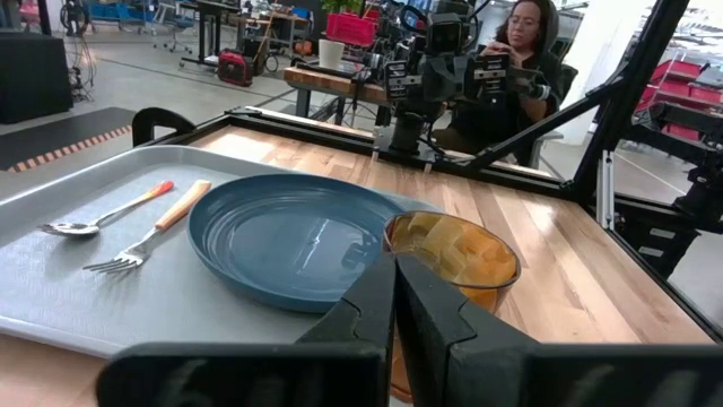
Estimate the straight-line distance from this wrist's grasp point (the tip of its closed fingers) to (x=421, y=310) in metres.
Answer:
0.04

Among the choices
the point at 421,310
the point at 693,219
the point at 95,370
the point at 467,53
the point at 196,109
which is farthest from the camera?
the point at 196,109

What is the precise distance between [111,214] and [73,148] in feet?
8.71

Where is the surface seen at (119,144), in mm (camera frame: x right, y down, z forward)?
(-1764, -446, 2611)

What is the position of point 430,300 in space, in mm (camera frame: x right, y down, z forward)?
(14, 19, 74)

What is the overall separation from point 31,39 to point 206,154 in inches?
126.94

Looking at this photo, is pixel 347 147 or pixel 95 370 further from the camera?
pixel 347 147

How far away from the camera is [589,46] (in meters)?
3.89

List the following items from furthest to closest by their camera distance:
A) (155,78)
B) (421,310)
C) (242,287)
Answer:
(155,78)
(242,287)
(421,310)

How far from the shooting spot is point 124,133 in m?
2.81

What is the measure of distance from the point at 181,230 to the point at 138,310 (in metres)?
0.12

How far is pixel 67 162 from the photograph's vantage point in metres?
2.22

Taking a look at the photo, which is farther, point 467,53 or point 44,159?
point 44,159

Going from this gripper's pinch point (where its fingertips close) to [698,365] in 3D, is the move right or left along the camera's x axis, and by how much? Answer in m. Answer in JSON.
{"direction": "right", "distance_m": 0.023}

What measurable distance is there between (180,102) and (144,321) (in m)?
3.86

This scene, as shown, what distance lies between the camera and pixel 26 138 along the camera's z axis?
243.2 centimetres

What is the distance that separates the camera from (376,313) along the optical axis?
0.223 feet

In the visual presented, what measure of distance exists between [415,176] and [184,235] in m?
0.44

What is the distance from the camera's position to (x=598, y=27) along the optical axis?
12.502 ft

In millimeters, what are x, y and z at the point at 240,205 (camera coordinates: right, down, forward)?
(-149, -1, 438)

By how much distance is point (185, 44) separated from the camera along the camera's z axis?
540.4 cm

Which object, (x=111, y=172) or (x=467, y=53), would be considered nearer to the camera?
(x=111, y=172)

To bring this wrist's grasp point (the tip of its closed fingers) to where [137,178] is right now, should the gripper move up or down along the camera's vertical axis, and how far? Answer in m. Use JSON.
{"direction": "up", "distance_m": 0.056}

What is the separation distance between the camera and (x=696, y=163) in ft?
2.23

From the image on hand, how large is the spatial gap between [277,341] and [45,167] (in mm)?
2595

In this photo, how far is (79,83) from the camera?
11.398 feet

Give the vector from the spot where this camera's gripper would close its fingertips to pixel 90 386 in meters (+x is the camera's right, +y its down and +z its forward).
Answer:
(-0.182, 0.094, 0.118)
